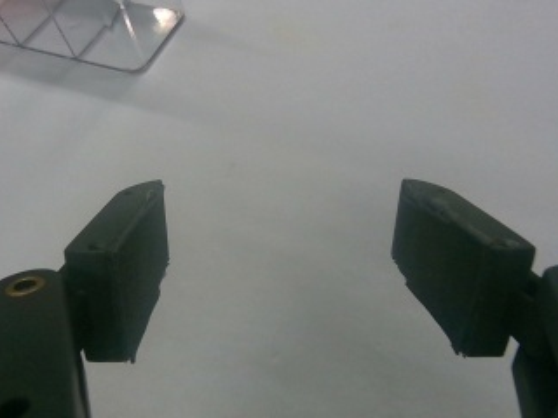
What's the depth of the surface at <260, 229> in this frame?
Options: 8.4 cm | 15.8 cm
15.8 cm
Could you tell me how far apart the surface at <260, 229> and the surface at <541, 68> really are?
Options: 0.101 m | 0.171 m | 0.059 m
0.171 m
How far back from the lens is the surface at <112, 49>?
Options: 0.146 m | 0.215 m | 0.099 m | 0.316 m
0.215 m
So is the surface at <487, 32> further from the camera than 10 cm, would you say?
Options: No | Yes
Yes
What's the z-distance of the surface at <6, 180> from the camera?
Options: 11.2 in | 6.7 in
6.7 in
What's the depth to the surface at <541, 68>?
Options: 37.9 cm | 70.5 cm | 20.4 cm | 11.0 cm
20.4 cm
